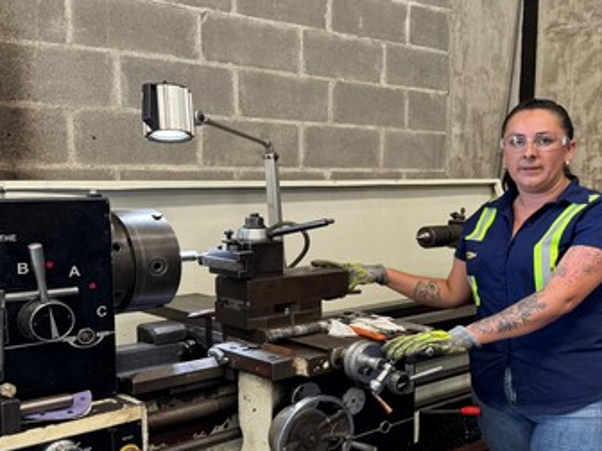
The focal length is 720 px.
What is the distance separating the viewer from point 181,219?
74.7 inches

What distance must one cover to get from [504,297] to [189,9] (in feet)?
3.80

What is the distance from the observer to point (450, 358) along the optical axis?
162 centimetres

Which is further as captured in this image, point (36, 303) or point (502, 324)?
point (502, 324)

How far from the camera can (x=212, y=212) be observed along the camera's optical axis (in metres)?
1.96

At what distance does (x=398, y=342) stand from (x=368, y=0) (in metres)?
1.43

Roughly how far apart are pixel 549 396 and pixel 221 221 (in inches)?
39.4

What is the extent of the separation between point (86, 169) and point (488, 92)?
1556 mm

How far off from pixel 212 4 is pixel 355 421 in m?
1.24

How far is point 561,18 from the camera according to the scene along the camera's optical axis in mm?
2781

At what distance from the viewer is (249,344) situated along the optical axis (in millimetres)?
1284

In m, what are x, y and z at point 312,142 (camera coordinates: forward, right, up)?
(2.25, 0.04, 0.26)

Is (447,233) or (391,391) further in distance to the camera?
(447,233)

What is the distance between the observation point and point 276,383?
118cm

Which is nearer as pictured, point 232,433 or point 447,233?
point 232,433

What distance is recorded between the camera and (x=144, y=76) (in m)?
1.92

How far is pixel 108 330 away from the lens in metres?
0.99

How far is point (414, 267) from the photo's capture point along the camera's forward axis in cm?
241

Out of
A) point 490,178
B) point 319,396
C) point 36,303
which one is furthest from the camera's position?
point 490,178

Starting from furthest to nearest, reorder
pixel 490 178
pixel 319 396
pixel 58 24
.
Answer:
pixel 490 178, pixel 58 24, pixel 319 396

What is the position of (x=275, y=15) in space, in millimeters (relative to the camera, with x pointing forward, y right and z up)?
(2125, -72, 613)

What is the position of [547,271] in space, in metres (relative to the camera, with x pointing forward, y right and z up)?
(1.33, 0.47, -0.09)

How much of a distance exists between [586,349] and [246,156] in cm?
116
